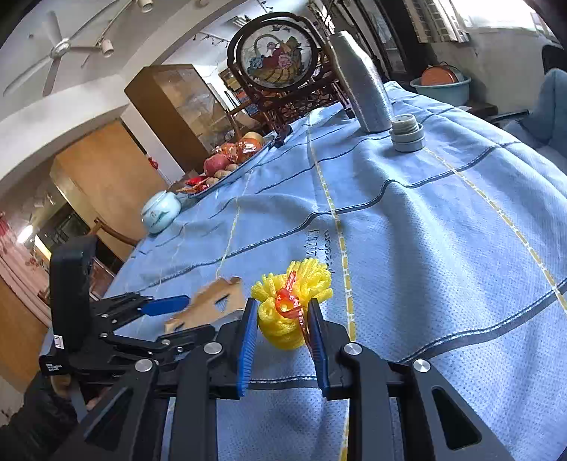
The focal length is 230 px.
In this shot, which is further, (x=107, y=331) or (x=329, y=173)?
(x=329, y=173)

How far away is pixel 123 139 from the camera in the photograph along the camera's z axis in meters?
2.059

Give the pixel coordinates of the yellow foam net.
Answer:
[289,306]

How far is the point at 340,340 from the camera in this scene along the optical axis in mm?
83

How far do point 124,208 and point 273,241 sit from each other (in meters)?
2.325

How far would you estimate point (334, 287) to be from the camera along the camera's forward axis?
16.7 centimetres

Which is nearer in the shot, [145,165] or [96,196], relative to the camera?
[96,196]

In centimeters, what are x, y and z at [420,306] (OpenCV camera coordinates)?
(8.1, 4.4, 11.4)

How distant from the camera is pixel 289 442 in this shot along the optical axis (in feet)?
0.297

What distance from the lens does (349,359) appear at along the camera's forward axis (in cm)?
6.8

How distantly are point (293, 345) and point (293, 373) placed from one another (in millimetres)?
26

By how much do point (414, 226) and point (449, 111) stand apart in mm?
284

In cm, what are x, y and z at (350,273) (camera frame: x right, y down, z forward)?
(5.1, 3.2, 16.9)

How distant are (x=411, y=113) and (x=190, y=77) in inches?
127.82

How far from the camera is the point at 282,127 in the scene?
0.603 metres

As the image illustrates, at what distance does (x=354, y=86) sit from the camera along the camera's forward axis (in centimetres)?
32.1

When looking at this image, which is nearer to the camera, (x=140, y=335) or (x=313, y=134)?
(x=140, y=335)

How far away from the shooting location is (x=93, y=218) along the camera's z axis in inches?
66.19
